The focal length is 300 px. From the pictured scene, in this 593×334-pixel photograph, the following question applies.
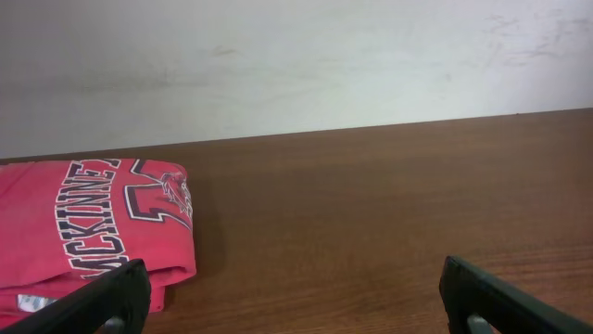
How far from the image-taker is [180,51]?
1.746 feet

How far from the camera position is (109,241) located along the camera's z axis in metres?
0.262

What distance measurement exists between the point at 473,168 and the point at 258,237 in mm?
368

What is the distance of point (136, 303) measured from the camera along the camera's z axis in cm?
8.7

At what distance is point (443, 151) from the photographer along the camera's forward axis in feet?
1.776

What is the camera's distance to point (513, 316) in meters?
0.064

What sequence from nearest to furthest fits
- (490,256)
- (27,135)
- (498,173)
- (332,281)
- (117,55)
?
(332,281) < (490,256) < (498,173) < (117,55) < (27,135)

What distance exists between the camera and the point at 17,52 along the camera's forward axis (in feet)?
1.637

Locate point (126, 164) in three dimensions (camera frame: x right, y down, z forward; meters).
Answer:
(-0.207, -0.003, 0.361)

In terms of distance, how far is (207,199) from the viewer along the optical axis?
0.433 meters

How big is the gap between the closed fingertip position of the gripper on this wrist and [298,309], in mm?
206

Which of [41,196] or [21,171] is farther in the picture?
[21,171]

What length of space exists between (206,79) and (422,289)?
488 millimetres

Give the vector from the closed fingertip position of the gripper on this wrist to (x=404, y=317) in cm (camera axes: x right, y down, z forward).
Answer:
(9.6, 10.0, 17.2)

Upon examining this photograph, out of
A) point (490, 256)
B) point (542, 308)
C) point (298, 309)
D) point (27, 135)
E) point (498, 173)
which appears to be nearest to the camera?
point (542, 308)

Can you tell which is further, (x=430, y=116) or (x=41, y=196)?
(x=430, y=116)

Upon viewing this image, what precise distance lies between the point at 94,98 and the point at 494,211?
0.679 metres

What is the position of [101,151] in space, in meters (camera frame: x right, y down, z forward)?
(-0.387, -0.031, 0.589)

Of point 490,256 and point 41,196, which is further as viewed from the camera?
point 490,256

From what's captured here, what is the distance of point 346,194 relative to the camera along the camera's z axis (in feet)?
1.432

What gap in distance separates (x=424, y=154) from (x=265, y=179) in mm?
287

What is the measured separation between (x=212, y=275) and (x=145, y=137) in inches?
15.60

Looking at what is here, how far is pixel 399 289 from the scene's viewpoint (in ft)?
0.961

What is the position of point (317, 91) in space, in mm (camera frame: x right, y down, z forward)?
(39, -152, 602)

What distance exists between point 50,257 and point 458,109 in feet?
2.390

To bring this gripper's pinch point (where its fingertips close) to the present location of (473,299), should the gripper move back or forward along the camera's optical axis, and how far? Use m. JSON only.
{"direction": "back", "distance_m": 0.017}

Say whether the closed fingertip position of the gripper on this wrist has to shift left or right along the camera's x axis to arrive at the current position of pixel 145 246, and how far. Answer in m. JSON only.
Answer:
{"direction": "left", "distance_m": 0.137}
